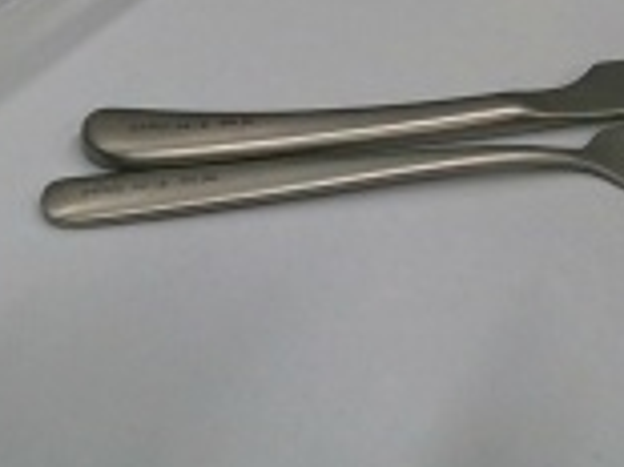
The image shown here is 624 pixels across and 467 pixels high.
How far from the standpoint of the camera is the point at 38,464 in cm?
15.3

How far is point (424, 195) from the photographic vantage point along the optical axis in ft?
0.68

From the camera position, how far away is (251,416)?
164 mm

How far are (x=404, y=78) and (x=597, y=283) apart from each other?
78mm

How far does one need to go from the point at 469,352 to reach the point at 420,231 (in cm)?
3.3

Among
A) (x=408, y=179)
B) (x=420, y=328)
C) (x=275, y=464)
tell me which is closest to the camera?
(x=275, y=464)

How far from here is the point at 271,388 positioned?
169 mm

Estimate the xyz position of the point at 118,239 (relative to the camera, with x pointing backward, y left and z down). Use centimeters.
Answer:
(-18.9, 4.2, 0.1)

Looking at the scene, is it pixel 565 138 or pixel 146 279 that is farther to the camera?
pixel 565 138

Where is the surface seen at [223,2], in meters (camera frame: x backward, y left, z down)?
(-0.252, 0.026, -0.068)

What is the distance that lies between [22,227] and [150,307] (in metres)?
0.04

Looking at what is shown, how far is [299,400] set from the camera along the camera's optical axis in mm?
168

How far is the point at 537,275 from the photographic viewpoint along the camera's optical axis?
7.71 inches

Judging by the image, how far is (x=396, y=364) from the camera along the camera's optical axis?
17.6cm

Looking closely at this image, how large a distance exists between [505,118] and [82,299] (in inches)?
4.54

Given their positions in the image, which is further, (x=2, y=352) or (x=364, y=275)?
(x=364, y=275)

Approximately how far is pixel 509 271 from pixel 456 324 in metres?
0.02

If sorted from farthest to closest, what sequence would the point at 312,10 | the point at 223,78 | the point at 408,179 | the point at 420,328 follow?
the point at 312,10, the point at 223,78, the point at 408,179, the point at 420,328

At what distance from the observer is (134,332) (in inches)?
6.82

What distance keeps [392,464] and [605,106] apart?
0.12 m

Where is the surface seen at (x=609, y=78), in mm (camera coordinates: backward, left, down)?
(-241, -82, -43)

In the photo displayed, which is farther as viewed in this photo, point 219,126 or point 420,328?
point 219,126

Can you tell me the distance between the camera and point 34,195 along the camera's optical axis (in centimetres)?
19.5
